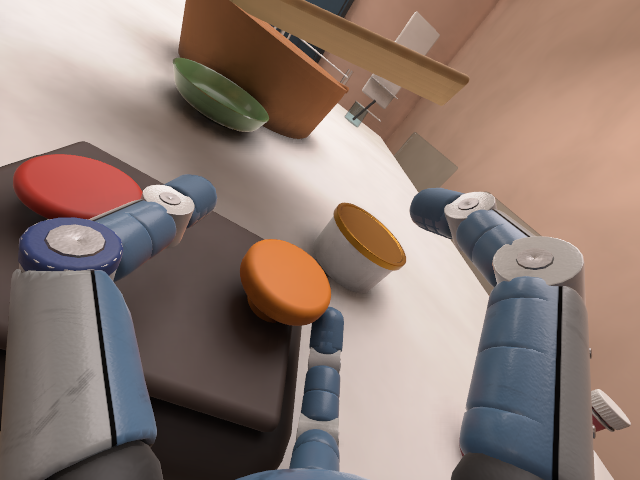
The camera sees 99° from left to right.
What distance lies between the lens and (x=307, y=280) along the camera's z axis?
0.147 m

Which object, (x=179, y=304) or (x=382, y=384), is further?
(x=382, y=384)

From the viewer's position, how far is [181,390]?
0.105 metres

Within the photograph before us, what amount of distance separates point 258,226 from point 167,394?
0.245 m

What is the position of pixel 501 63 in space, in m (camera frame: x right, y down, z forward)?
(1.576, -1.532, 2.397)

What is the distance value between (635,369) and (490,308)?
129.4 centimetres

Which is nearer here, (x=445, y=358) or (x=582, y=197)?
(x=445, y=358)

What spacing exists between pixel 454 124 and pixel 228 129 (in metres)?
2.646

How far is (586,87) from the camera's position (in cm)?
153.4

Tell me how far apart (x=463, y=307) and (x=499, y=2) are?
13.424 ft

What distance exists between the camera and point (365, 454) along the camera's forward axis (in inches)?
8.18

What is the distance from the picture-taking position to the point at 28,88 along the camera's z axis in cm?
27.2

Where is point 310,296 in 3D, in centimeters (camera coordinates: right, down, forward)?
(-0.5, 2.9, 13.9)

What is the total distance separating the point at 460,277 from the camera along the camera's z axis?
701 mm

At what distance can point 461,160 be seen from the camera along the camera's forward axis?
218.4 centimetres

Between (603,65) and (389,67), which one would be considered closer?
(389,67)

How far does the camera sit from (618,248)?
105.0 cm

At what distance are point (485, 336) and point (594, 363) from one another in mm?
1329

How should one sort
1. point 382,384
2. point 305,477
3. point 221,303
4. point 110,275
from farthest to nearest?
point 382,384
point 221,303
point 110,275
point 305,477

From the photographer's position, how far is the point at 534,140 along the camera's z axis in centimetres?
165.9

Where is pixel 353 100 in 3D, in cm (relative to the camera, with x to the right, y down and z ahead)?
(44.5, -185.3, 366.7)

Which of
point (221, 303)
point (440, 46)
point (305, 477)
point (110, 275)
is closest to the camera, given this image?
point (305, 477)

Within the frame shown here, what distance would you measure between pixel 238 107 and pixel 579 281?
607 mm
